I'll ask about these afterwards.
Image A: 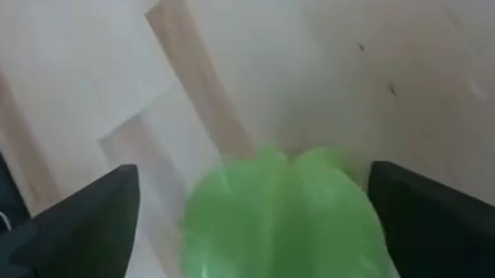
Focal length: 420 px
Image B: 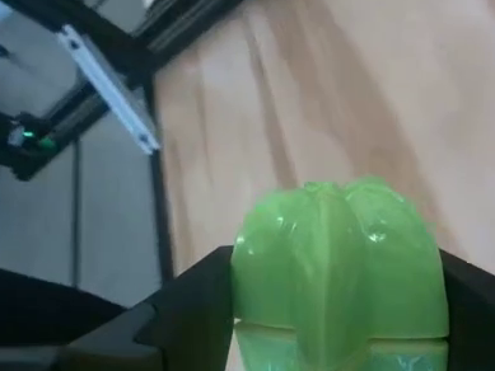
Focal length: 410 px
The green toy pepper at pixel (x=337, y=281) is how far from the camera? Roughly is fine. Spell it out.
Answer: eight centimetres
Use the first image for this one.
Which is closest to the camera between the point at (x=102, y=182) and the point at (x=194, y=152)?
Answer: the point at (x=102, y=182)
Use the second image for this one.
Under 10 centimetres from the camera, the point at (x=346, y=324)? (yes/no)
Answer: yes
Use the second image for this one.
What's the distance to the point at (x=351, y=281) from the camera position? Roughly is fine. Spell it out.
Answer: eight centimetres
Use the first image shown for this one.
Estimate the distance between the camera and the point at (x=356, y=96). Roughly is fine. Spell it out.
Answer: eleven centimetres
